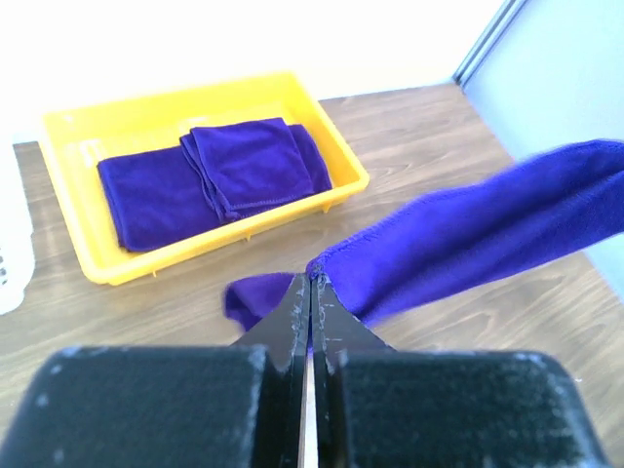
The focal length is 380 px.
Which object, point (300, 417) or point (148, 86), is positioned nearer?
point (300, 417)

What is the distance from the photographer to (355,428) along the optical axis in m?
0.031

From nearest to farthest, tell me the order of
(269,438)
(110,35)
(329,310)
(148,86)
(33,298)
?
(269,438)
(329,310)
(33,298)
(110,35)
(148,86)

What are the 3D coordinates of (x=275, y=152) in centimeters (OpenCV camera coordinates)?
(-5.6, -11.8, 55.7)

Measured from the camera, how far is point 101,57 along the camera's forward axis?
483 millimetres

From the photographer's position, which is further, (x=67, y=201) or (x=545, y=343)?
(x=545, y=343)

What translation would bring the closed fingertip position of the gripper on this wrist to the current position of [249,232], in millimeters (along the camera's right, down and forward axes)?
(-83, -19, 354)

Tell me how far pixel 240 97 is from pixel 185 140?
0.130 metres

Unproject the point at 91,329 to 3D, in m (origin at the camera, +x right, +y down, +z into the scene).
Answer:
(-0.246, 0.106, 0.420)

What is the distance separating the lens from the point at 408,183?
657 millimetres

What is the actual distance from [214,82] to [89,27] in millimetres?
167

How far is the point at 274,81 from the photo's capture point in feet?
2.034

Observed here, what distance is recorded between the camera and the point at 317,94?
72.0 cm

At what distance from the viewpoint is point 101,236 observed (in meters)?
0.467

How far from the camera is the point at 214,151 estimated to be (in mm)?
526

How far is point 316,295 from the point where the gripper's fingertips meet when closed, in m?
0.031

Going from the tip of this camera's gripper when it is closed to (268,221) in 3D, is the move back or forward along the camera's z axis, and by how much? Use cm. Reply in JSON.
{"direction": "forward", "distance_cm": 32.7}

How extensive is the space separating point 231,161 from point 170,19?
19.0cm

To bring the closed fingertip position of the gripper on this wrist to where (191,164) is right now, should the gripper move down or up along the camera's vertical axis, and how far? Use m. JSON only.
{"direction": "up", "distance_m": 0.113}

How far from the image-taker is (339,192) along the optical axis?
0.524 m

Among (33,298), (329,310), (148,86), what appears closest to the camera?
(329,310)

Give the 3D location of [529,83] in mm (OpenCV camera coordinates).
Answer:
(434, -301, 760)

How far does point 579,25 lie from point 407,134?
0.341m

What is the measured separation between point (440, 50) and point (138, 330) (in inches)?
29.43

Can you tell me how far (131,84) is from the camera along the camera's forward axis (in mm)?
534

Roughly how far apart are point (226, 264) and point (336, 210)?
19.0 centimetres

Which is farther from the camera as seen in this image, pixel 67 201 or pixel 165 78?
pixel 165 78
